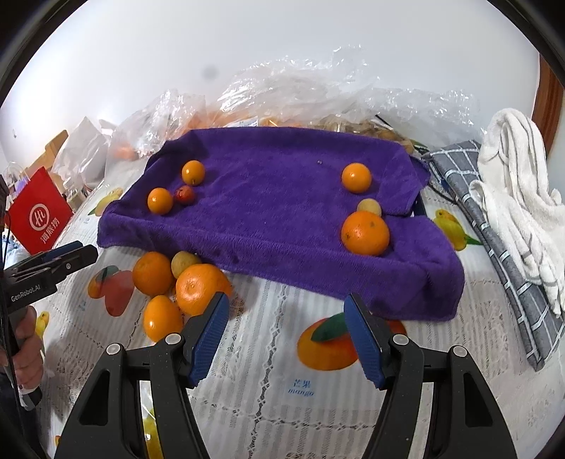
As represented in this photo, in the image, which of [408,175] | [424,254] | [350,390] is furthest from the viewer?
[408,175]

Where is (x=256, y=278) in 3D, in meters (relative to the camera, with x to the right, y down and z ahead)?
(-0.025, 0.031, 0.177)

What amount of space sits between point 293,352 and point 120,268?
19.9 cm

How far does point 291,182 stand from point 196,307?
173 mm

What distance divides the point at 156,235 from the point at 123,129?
0.276 metres

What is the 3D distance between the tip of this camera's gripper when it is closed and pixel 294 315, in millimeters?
33

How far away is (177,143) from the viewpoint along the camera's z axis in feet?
0.856

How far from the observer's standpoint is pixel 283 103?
29.7 cm

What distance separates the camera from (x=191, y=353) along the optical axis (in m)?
0.068

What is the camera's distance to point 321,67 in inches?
9.94

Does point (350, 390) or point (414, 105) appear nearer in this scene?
point (350, 390)

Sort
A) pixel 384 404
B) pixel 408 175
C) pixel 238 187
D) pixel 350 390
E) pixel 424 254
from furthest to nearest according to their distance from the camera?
pixel 238 187 → pixel 408 175 → pixel 424 254 → pixel 350 390 → pixel 384 404

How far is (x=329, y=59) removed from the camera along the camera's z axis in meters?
0.240

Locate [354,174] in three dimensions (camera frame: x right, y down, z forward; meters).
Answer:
(0.071, -0.069, 0.215)

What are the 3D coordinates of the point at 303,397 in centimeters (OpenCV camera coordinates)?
(1.1, 10.4, 11.6)

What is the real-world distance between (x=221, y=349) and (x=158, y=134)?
0.365 meters

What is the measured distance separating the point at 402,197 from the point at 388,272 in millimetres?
102

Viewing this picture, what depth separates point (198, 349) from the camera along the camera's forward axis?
7.1cm

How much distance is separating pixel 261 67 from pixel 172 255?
331 millimetres

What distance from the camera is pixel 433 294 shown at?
0.132 metres

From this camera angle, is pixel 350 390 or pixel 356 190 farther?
pixel 356 190

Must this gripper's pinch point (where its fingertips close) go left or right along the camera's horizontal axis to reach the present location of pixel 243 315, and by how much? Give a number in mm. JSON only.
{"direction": "left", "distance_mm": 34}

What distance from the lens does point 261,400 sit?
116 mm

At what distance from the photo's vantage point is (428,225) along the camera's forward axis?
0.513 ft

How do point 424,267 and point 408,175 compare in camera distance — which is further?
point 408,175

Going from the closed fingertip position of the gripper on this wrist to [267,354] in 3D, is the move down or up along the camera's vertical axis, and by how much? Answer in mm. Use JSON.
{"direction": "down", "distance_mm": 43}

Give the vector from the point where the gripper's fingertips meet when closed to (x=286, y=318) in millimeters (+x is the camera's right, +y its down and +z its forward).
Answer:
(-1, 21, 25)
